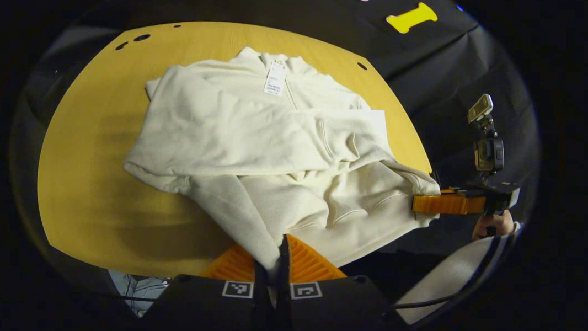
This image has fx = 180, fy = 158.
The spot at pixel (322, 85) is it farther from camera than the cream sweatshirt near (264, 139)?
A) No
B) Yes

B)

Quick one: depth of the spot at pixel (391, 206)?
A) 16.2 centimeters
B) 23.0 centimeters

B)

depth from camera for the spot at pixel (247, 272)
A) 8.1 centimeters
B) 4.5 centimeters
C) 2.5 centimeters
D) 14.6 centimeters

A)

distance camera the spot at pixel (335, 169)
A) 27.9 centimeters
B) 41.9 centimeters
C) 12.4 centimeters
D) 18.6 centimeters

A)

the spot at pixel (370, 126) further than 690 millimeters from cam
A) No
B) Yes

A)

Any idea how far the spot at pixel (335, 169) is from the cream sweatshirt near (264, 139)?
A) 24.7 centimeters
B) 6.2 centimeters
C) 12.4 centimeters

C)

